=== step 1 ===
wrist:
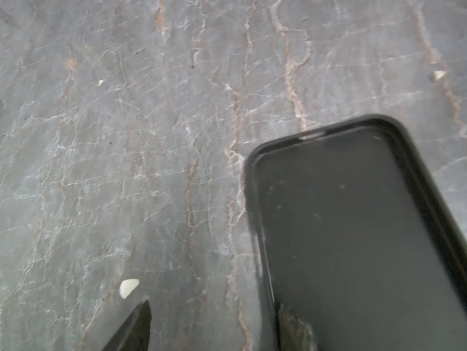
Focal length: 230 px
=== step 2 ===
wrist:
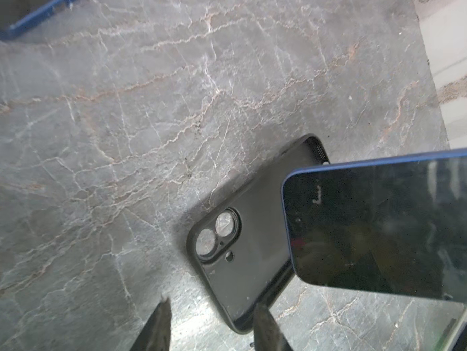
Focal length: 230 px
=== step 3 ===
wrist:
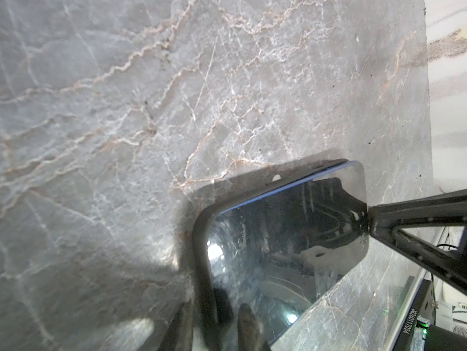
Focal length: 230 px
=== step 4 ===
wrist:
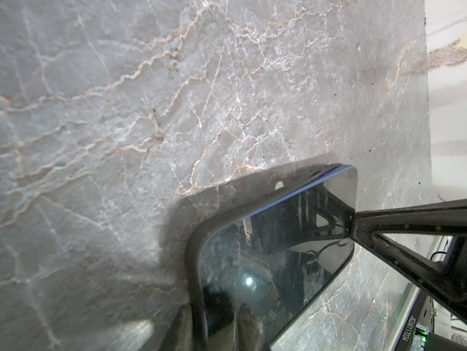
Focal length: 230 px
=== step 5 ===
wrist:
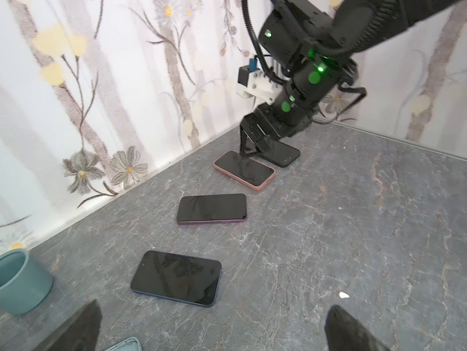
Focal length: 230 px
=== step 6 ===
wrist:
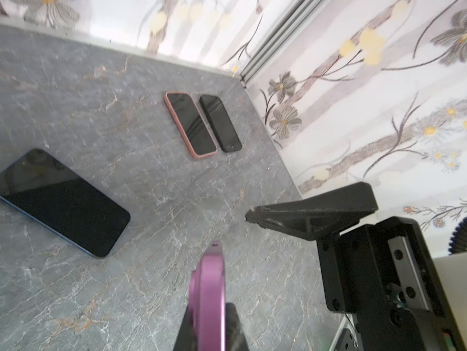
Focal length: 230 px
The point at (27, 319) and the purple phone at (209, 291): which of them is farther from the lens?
The point at (27, 319).
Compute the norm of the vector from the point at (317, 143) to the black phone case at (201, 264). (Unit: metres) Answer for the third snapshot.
Around 0.122 metres.
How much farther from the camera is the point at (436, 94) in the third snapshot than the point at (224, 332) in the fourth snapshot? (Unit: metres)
0.386 metres.
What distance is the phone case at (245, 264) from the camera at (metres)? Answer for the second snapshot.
Around 0.157 metres.
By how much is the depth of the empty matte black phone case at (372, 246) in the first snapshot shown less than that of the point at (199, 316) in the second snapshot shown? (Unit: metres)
0.029 metres.
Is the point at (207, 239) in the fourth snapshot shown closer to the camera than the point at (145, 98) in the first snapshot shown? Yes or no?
Yes.
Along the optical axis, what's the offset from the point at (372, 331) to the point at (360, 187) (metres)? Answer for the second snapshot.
Around -0.108 metres.
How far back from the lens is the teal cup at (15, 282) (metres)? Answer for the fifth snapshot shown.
Around 0.308 metres.
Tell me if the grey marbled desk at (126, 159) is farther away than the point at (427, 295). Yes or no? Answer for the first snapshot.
Yes.
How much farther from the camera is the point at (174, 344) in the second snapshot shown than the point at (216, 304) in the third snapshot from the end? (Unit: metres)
0.032 metres.
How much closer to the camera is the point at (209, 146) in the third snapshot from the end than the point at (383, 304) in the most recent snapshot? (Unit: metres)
0.040 metres.
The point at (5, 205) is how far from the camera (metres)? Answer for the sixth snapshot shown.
Around 0.227 metres.
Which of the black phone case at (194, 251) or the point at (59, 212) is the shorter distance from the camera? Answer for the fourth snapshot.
The point at (59, 212).
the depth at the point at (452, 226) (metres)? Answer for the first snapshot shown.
Around 0.101 metres.
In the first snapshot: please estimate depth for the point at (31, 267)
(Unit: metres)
Around 0.138 metres.
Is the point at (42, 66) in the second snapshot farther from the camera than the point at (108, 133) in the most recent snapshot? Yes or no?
No.
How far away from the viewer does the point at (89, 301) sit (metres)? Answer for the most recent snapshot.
Around 0.244 metres.
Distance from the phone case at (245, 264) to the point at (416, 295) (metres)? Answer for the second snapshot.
Around 0.090 metres.
